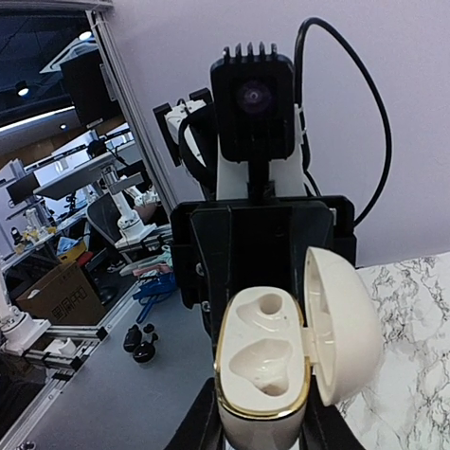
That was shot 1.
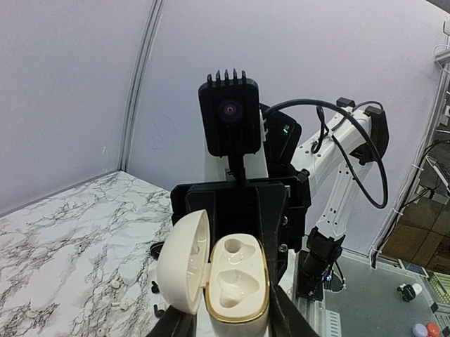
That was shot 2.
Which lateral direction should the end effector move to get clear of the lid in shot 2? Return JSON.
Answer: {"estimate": "right"}
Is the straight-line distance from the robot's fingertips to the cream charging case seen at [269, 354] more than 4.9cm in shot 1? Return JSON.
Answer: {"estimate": false}
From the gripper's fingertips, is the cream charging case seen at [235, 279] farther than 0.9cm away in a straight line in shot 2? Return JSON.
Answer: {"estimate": true}
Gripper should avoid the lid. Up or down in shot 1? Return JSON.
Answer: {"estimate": "down"}
